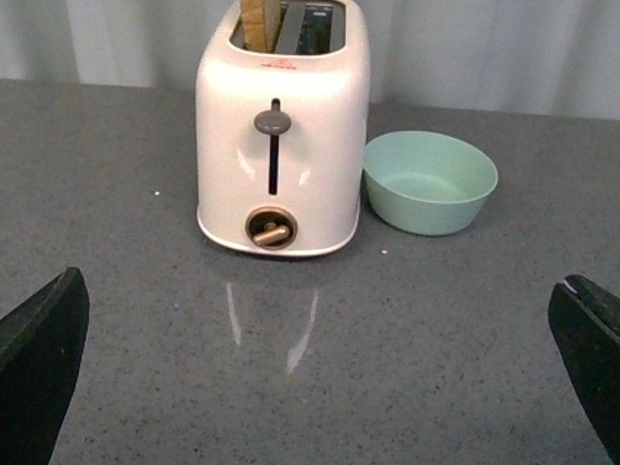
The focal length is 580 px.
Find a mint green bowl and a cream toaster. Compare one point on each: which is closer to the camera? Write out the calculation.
Mint green bowl: pixel (429, 180), depth ~ 57.0 cm
Cream toaster: pixel (280, 117), depth ~ 36.7 cm
Depths: 36.7 < 57.0
Closer: cream toaster
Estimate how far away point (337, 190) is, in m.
0.426
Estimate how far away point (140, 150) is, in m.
0.621
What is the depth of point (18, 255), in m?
0.471
